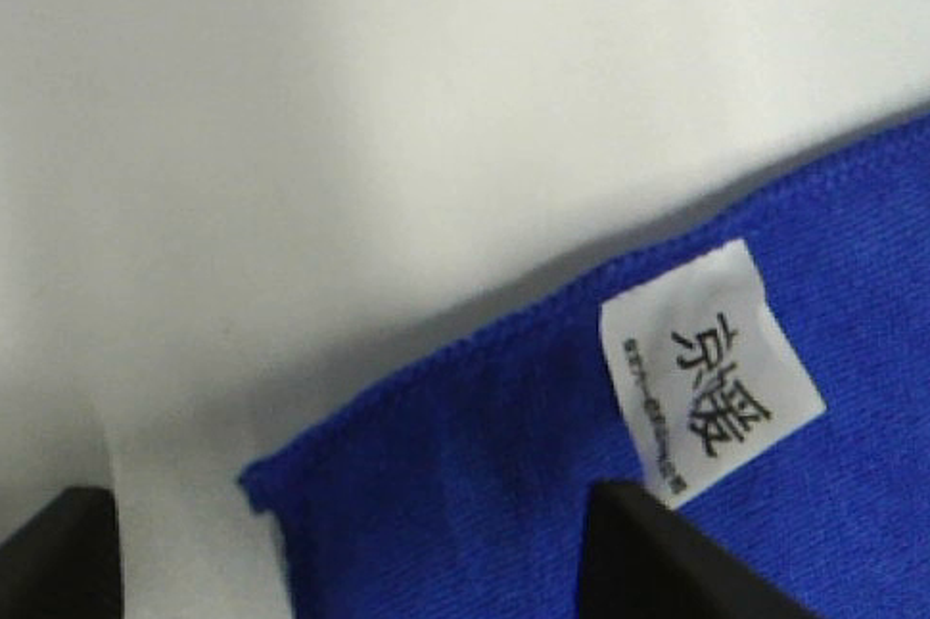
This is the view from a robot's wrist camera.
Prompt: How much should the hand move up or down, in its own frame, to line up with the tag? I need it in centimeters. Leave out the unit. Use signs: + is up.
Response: 1.5

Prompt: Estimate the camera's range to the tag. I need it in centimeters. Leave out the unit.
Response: 13.4

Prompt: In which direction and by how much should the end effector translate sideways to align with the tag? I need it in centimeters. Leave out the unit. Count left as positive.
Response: -5.2

